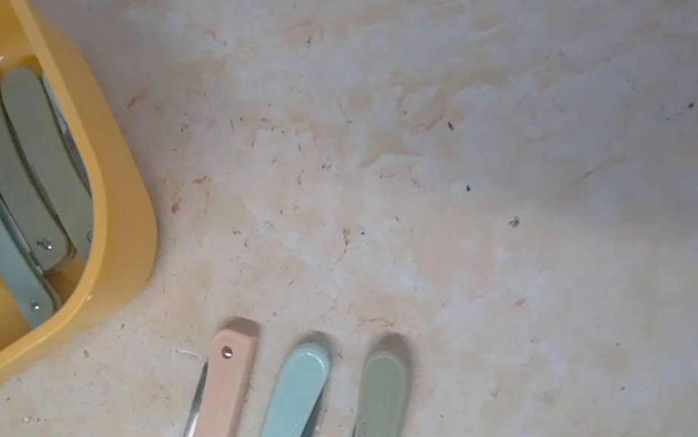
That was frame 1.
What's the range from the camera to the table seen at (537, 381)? around 225 mm
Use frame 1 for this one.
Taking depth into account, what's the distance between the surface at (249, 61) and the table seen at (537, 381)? around 196 mm
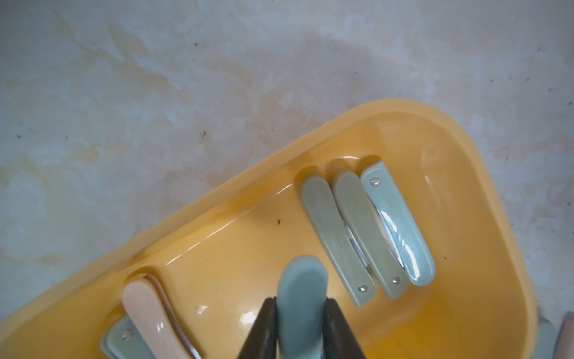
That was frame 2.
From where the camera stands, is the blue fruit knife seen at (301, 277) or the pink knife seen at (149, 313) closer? the blue fruit knife
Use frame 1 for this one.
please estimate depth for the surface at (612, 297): around 226 mm
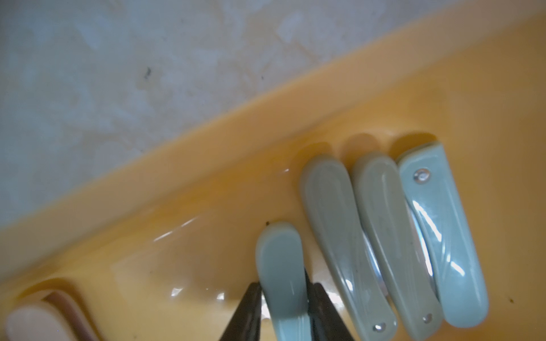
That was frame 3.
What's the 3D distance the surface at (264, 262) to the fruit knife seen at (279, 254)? around 7 mm
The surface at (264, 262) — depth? around 82 mm
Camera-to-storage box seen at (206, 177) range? around 84 mm
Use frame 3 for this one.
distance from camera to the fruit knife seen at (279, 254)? around 82 mm
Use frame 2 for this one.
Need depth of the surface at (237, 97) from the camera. around 138 mm
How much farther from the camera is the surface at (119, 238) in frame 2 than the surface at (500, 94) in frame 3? 44 mm
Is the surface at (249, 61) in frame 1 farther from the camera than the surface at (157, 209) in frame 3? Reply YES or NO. YES
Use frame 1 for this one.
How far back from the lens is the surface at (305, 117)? around 254 mm
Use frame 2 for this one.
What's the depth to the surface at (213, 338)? around 142 mm
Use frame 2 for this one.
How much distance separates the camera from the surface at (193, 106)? around 135 mm
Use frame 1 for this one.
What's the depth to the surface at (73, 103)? around 195 mm
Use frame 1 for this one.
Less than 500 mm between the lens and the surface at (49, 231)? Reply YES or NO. YES
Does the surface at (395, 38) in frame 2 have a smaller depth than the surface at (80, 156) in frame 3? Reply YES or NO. NO
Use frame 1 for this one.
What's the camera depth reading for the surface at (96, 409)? around 249 mm
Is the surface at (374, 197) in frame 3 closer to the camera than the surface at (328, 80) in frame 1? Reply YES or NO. YES
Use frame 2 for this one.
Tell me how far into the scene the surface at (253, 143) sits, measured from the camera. around 141 mm
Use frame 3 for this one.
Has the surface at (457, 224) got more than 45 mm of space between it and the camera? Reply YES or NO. YES
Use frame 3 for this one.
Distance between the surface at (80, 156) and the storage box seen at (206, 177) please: around 51 mm
